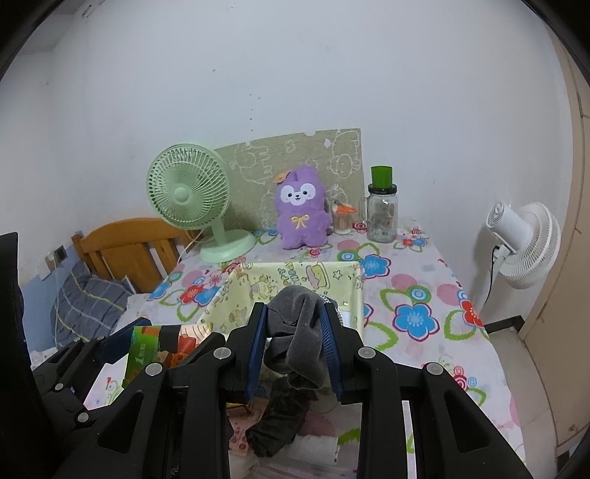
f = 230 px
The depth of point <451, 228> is 0.635 m.
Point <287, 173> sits 0.606 m from the camera.
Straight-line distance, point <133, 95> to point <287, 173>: 0.667 m.
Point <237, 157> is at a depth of 0.626 m.
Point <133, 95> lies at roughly 0.515 m from the camera.
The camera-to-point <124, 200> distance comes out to 0.735 m.
